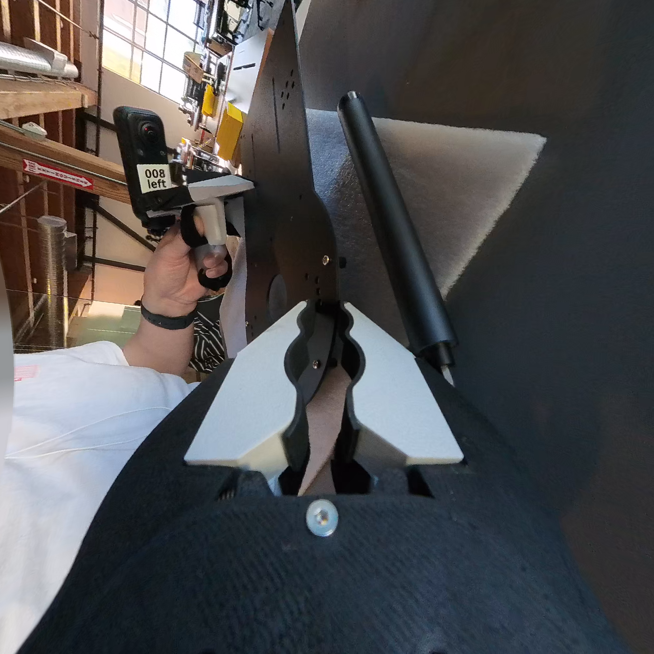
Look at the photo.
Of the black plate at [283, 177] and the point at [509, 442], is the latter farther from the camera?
No.
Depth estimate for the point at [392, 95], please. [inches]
Depth: 6.1 inches.
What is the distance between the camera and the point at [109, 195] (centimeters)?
That's 264.4 centimeters.
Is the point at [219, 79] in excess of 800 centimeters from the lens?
No.
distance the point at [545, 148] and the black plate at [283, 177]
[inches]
Best guess: 6.2 inches.
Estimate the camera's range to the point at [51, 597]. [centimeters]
I'd say 16.4 centimeters.
